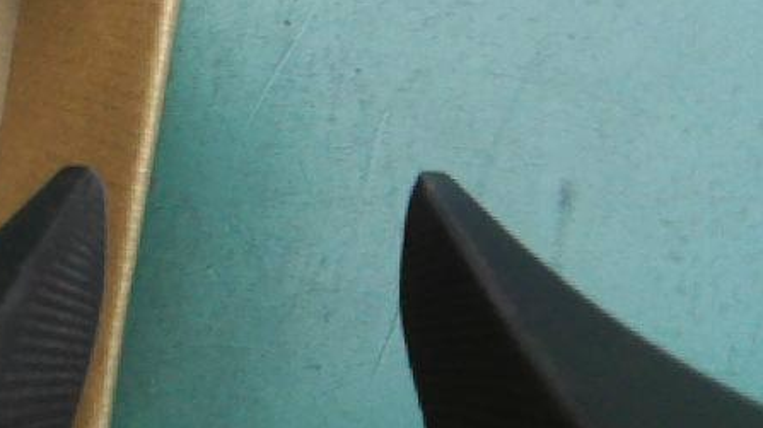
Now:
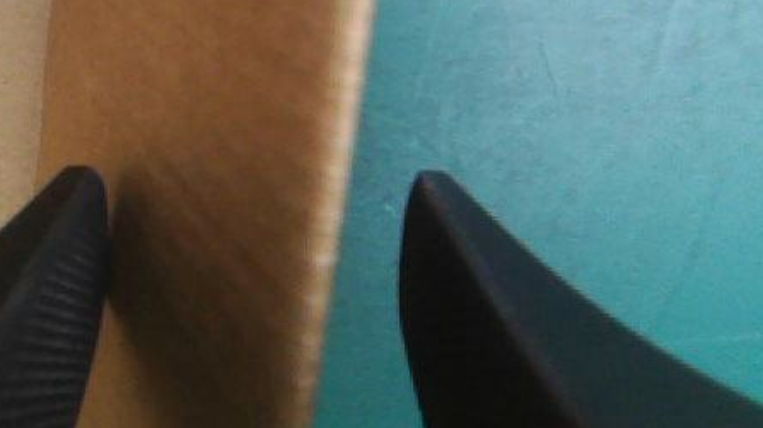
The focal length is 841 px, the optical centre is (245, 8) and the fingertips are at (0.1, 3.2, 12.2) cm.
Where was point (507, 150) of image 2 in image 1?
[284, 232]
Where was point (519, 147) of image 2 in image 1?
[291, 229]
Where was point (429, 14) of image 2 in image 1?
[235, 143]
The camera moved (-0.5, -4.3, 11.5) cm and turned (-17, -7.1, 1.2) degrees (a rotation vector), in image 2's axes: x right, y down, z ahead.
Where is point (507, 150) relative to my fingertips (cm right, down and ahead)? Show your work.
In image 1: (284, 232)
Lens distortion: small
Without the rotation = (284, 232) rotated by (17, 7.1, -1.2) degrees = (389, -24)
Shift in y = -24 − 150 = -174 px
Pixels from centre = -24 − 8 = -32 px
Depth = (focal length × move down − pixels from centre × move ahead) / shift = (841 × (-4.3) − (-32) × 11.5) / (-174) = (-3616.3 − (-368)) / (-174) = -3248.3 / (-174) = 18.7 cm
Right of the camera = (x − centre x) × depth / focal length = (507 − 245) × 18.7 / 841 = 5.8 cm
Down from the camera = (y − centre y) × depth / focal length = (150 − 8) × 18.7 / 841 = 3.2 cm
Offset = (right, down, depth) − fingertips = (5.8, 3.2, 18.7) − (0.1, 3.2, 12.2) = (5.7, 0.0, 6.5) cm
Between the fingers? no
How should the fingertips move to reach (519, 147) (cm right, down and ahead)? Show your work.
In image 1: (291, 229)
Lens distortion: small
Without the rotation = (291, 229) rotated by (17, 7.1, -1.2) degrees = (396, -26)
Shift in y = -26 − 147 = -173 px
Pixels from centre = -26 − 8 = -34 px
Depth = (focal length × move down − pixels from centre × move ahead) / shift = (841 × (-4.3) − (-34) × 11.5) / (-173) = (-3616.3 − (-391)) / (-173) = -3225.3 / (-173) = 18.6 cm
Right of the camera = (x − centre x) × depth / focal length = (519 − 245) × 18.6 / 841 = 6.1 cm
Down from the camera = (y − centre y) × depth / focal length = (147 − 8) × 18.6 / 841 = 3.1 cm
Offset = (right, down, depth) − fingertips = (6.1, 3.1, 18.6) − (0.1, 3.2, 12.2) = (6.0, -0.1, 6.4) cm
Between the fingers? no
